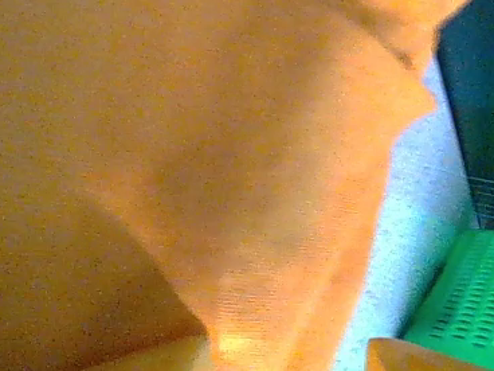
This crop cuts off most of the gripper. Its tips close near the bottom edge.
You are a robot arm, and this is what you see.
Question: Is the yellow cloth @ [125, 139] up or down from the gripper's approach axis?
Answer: up

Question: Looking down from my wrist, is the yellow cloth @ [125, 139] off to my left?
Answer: Yep.

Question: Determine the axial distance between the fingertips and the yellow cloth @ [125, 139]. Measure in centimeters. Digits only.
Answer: 1.1

